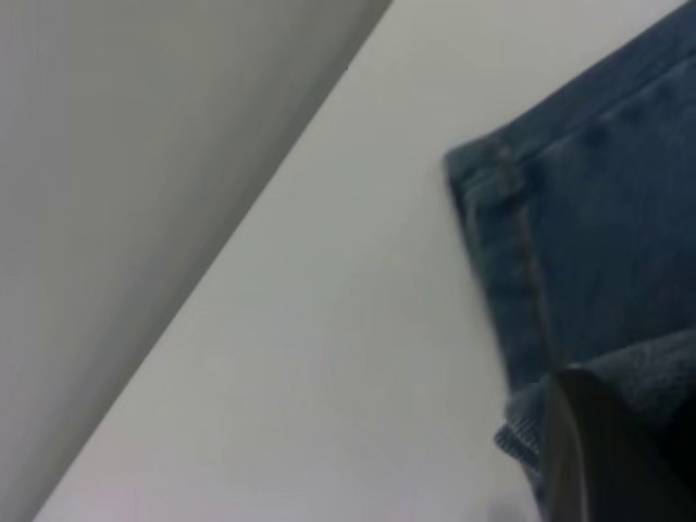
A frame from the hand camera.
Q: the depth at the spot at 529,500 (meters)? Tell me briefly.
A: Looking through the camera, the spot at 529,500 is about 0.189m away.
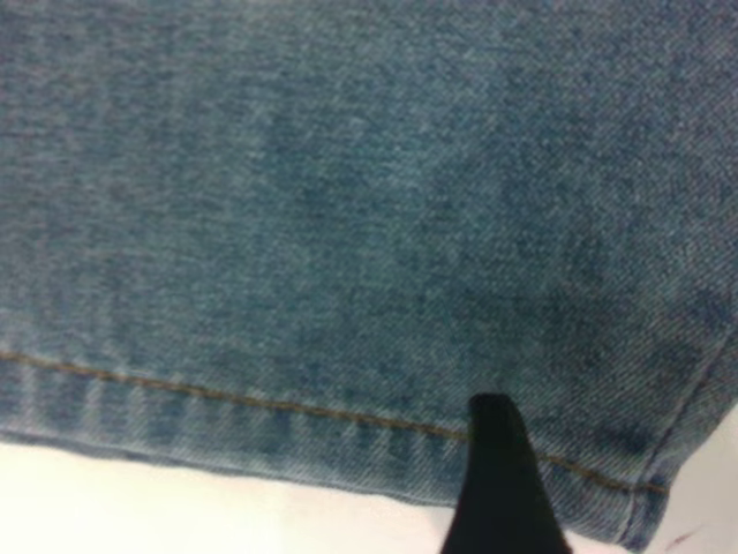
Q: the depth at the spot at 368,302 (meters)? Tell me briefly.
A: Looking through the camera, the spot at 368,302 is about 0.119m away.
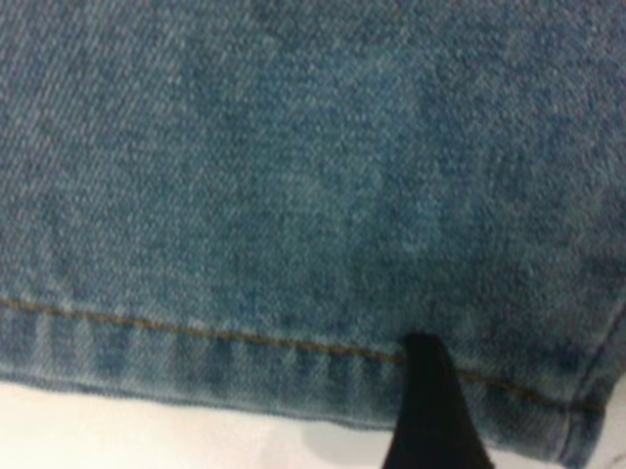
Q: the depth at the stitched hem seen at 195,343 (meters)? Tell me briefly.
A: Looking through the camera, the stitched hem seen at 195,343 is about 0.109m away.
